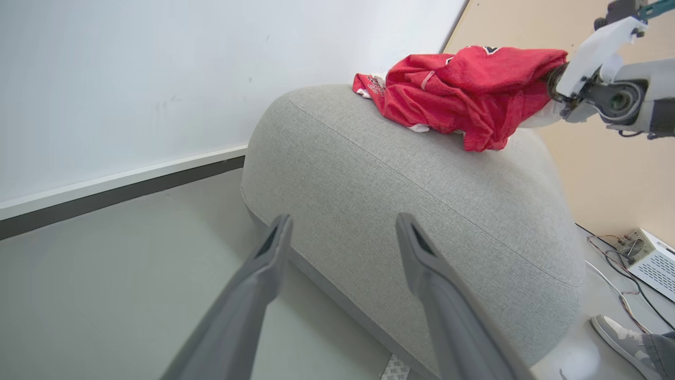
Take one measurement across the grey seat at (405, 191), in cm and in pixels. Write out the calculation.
Physical span ≈ 50.4 cm
Endpoints: (292, 91), (565, 333)
Span in pixels = √((565 − 292)² + (333 − 91)²) = 365 px
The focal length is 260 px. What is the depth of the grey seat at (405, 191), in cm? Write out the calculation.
Depth = focal length × physical span ÷ span in pixels = 260 × 50.4 ÷ 365 = 35.9 cm
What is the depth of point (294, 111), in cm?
39.6
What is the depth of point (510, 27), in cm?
122.7
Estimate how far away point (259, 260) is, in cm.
8.4
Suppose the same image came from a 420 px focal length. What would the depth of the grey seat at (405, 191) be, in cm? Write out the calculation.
Depth = focal length × physical span ÷ span in pixels = 420 × 50.4 ÷ 365 = 58.0 cm
